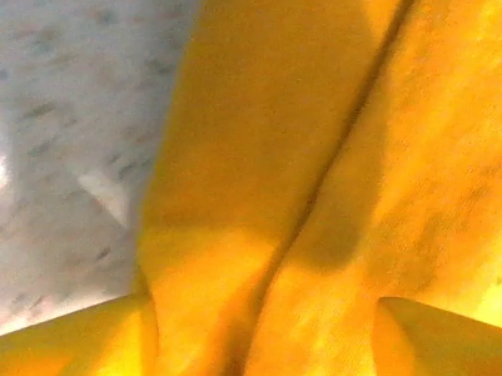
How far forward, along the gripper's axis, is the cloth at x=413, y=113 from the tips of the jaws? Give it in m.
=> 0.017
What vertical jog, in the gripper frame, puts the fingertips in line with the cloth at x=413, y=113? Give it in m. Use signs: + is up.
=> 0.036
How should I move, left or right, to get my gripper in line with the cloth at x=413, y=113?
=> right
